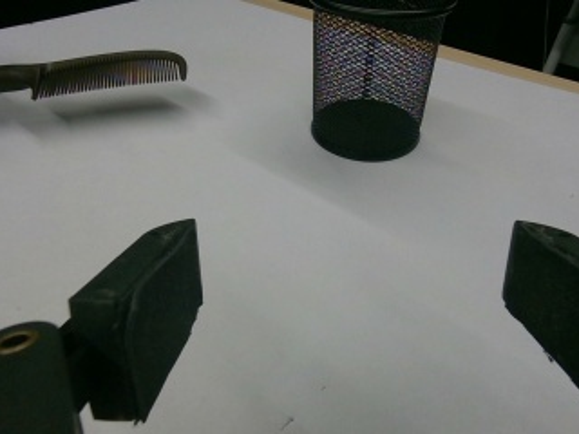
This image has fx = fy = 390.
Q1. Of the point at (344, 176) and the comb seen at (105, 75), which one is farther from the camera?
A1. The comb seen at (105, 75) is more distant.

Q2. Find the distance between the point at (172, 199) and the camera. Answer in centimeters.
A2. Maybe 24.6 cm.

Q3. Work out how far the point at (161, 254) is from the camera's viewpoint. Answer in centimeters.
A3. Roughly 7.7 cm from the viewpoint.

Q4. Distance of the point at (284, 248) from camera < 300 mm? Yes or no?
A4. Yes.

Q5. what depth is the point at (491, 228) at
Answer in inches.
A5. The depth is 8.7 in.

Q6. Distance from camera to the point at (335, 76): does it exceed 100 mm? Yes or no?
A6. Yes.

